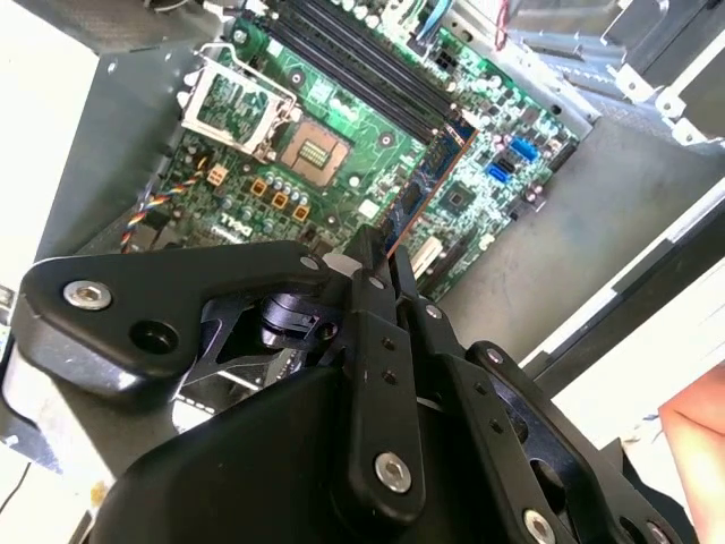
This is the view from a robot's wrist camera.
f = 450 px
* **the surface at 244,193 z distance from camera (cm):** 34.6
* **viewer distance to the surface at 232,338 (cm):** 10.1
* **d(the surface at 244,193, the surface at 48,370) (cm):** 29.2
